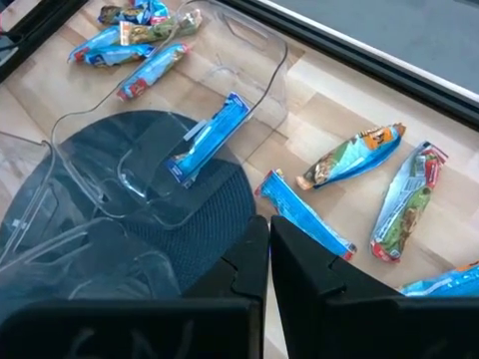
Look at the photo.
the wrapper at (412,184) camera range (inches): 13.2
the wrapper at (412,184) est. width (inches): 1.5
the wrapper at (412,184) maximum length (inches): 5.1
